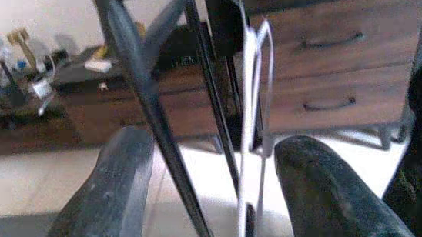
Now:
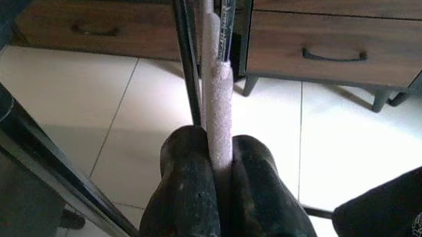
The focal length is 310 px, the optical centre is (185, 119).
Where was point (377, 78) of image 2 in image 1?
[373, 118]
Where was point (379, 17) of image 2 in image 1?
[352, 69]
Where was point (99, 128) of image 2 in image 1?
[148, 204]
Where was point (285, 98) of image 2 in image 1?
hidden
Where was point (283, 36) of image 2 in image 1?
[285, 98]
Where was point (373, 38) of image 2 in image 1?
[355, 85]
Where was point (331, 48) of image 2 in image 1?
[326, 99]
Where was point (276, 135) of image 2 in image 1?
hidden
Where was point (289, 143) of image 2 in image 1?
hidden
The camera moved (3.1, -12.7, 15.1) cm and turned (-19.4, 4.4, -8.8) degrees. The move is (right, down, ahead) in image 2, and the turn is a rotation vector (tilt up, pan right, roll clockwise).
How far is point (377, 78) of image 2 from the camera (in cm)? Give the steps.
In image 1: (373, 118)
Lens distortion: small
With the camera's turn undone = (373, 118) rotated by (19.4, -4.4, 8.8) degrees = (355, 40)
Shift in y = 40 - 78 = -38 px
Pixels from centre = 40 - 119 = -79 px
Depth = (focal length * move down - pixels from centre * move ahead) / shift = (310 * (-12.7) - (-79) * 15.1) / (-38) = (-3937 - (-1192.9)) / (-38) = -2744.1 / (-38) = 72.2 cm
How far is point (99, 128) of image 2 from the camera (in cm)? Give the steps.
In image 1: (148, 204)
Lens distortion: small
With the camera's turn undone = (148, 204) rotated by (19.4, -4.4, 8.8) degrees = (121, 89)
Shift in y = 89 - 128 = -39 px
Pixels from centre = 89 - 119 = -30 px
Depth = (focal length * move down - pixels from centre * move ahead) / shift = (310 * (-12.7) - (-30) * 15.1) / (-39) = (-3937 - (-453)) / (-39) = -3484 / (-39) = 89.3 cm
